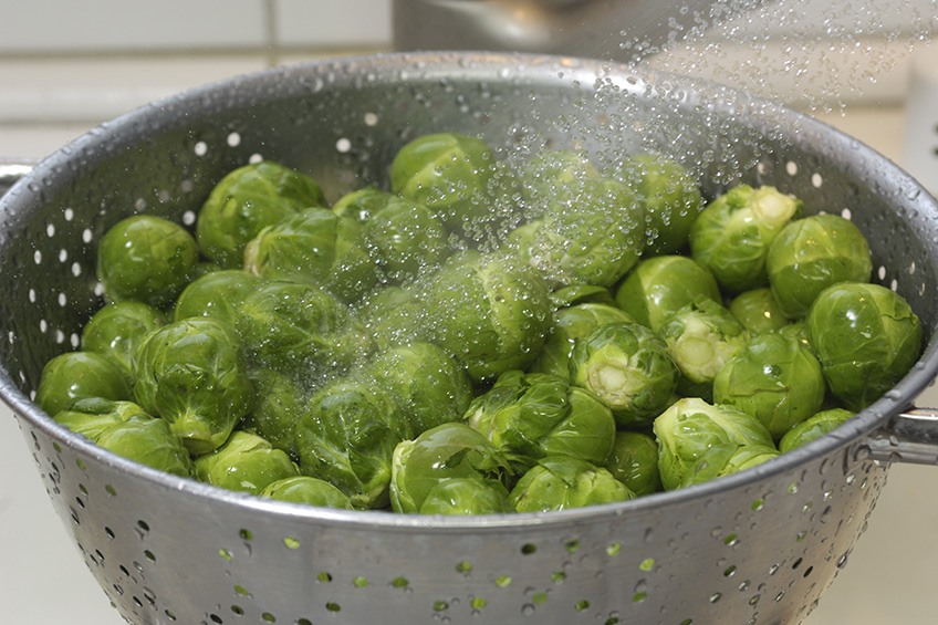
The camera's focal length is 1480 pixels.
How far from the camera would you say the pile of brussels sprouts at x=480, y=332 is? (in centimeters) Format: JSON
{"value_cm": 40.4}
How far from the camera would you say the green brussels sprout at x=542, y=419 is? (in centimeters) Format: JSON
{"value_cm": 37.3}
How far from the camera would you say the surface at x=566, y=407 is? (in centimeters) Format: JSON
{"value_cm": 37.4}
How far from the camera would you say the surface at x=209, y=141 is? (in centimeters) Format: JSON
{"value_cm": 45.6}
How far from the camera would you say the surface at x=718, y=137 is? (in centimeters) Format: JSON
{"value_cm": 44.1}
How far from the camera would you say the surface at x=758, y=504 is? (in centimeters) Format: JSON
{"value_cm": 31.4}
